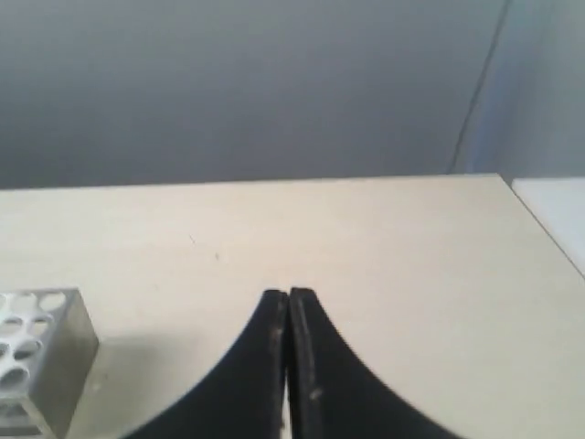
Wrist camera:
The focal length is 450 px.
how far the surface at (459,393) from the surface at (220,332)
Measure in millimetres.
They're about 252 mm apart.
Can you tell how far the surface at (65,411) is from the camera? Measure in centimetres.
Roughly 39.9 cm from the viewpoint.
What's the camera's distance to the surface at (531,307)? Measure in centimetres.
Approximately 53.5 cm.
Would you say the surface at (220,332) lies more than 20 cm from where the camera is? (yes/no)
yes
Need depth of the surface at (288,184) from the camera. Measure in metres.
Roughly 0.756 m from the viewpoint.
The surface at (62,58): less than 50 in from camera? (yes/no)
yes
